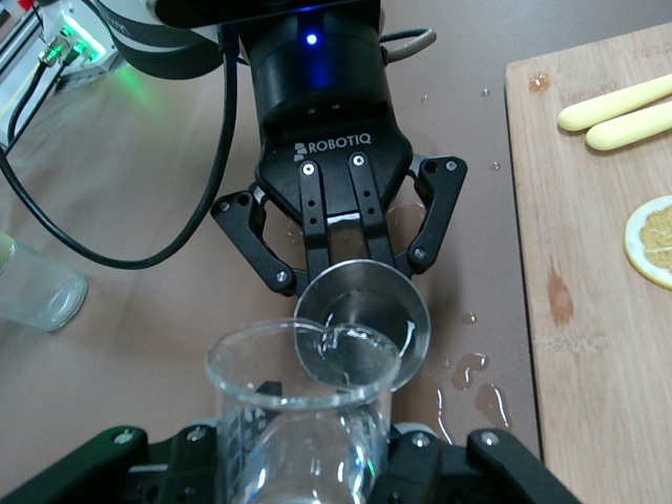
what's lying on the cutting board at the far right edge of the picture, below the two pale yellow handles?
a slice of lemon
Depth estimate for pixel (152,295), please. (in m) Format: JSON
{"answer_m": 0.398}
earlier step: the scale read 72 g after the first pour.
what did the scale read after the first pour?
it read 72 g after the first pour.
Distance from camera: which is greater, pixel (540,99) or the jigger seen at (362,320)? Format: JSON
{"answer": "pixel (540,99)"}
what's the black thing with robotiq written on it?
a robot gripper
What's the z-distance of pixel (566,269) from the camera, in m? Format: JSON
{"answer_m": 0.236}
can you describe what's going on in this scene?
a black robotic gripper is holding a metal cup tipped over a clear glass that sits in front of another gripper's fingers. there are puddles and drops of liquid on the brownish table. a wooden cutting board with a citrus slice and two pale yellow handles is on the right.
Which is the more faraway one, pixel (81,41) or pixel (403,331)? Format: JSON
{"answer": "pixel (81,41)"}
